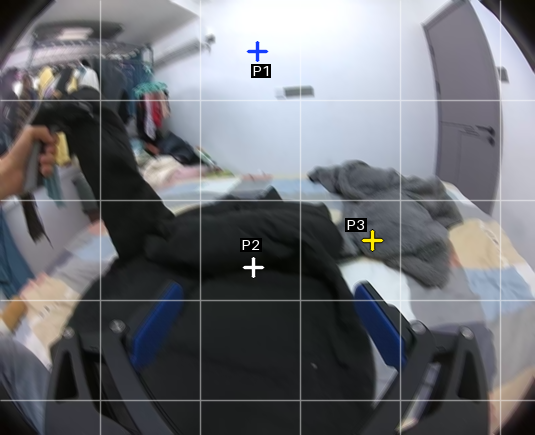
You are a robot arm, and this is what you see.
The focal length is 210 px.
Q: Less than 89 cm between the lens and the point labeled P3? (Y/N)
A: Y
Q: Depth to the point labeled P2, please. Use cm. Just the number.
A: 34.0
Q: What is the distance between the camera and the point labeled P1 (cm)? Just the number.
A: 136.7
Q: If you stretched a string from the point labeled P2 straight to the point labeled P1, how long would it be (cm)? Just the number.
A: 193.2
